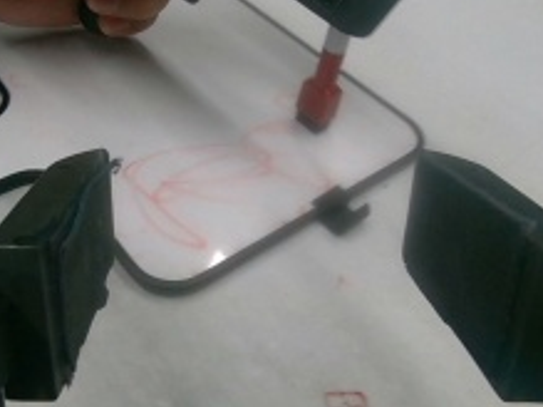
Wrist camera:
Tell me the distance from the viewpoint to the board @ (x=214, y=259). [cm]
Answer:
Looks like 20.4 centimetres.
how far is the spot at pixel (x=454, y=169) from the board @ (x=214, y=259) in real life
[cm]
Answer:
They're about 12.5 centimetres apart.
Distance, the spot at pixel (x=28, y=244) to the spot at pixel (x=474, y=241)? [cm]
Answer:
I'd say 6.6 centimetres.
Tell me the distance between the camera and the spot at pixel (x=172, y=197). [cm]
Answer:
Looks like 22.0 centimetres.
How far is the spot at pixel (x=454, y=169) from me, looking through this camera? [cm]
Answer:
9.4 centimetres.
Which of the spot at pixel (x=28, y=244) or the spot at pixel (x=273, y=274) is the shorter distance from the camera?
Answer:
The spot at pixel (x=28, y=244) is closest.
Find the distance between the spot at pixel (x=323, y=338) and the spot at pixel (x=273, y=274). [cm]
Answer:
3.0 centimetres
